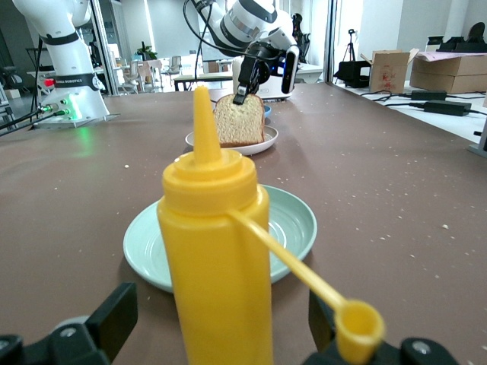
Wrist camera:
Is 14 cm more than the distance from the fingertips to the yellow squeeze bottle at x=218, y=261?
Yep.
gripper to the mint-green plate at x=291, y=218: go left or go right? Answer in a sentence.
Measured against the claw, the mint-green plate at x=291, y=218 lies right.
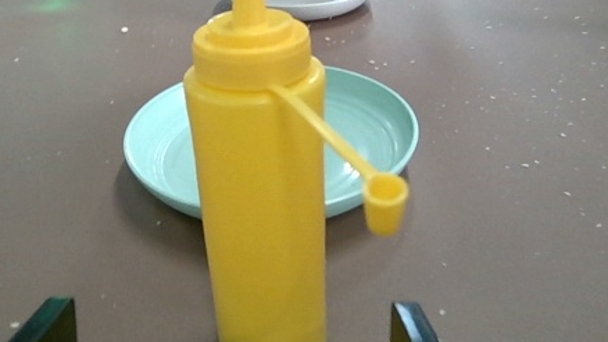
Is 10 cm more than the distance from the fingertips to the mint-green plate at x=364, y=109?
Nope.
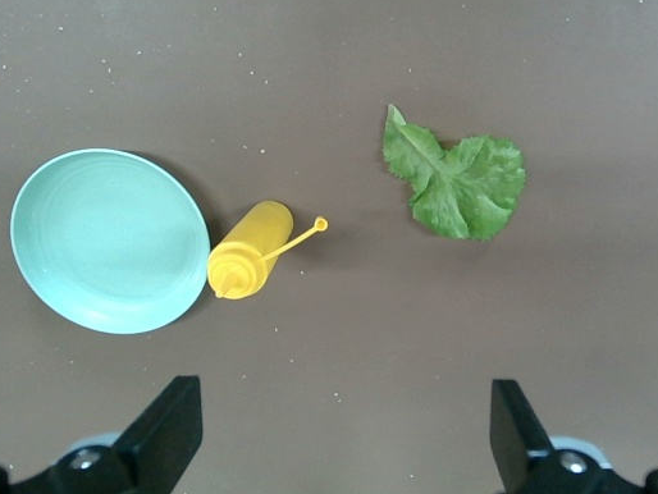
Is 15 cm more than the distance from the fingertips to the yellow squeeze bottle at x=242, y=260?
Nope.
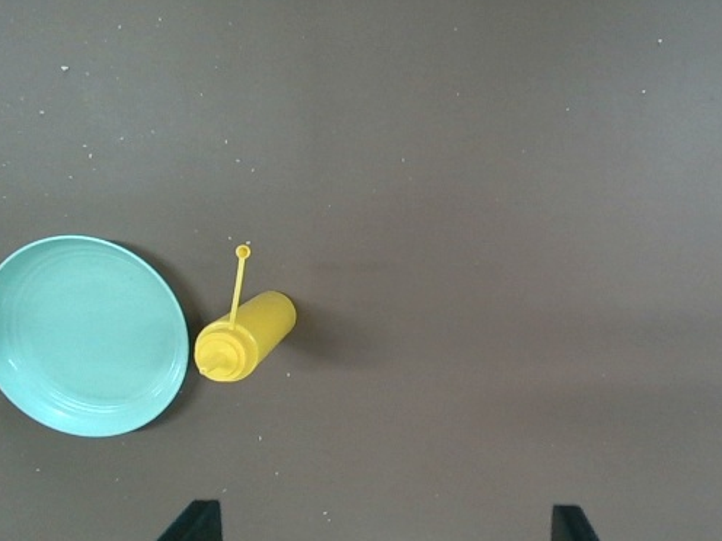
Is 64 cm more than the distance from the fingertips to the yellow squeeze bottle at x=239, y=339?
Yep.
